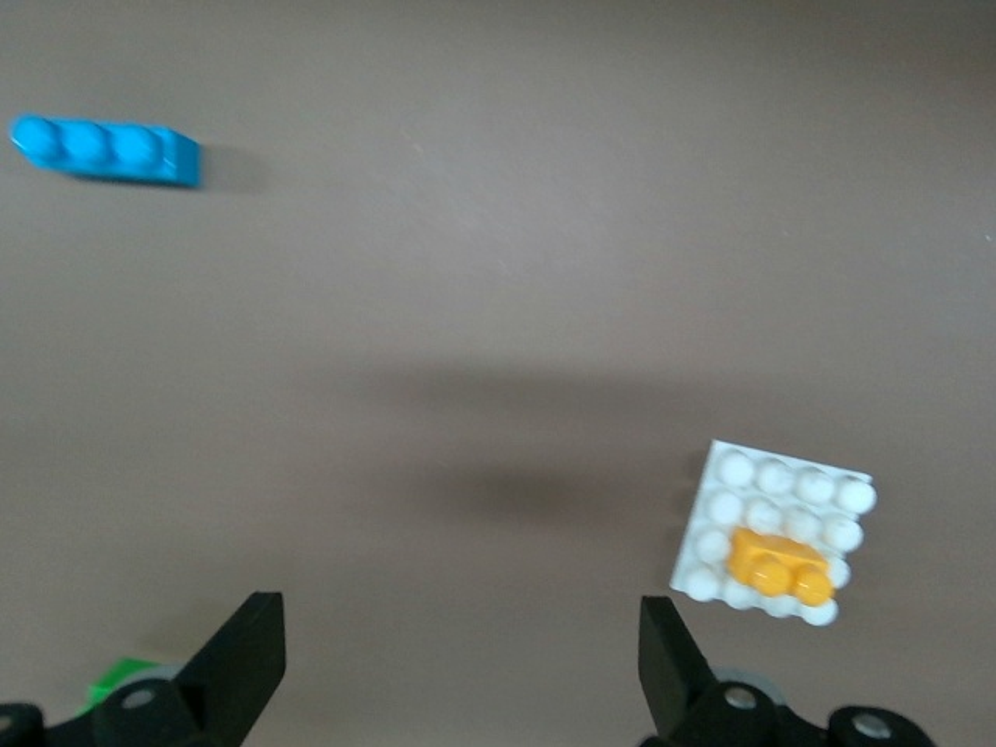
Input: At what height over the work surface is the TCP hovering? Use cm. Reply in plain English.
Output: I'd estimate 30.2 centimetres.
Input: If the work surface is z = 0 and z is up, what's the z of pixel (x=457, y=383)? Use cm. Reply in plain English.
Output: Its height is 0.0 centimetres.
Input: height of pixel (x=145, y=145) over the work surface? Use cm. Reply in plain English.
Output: It's 5.2 centimetres up.
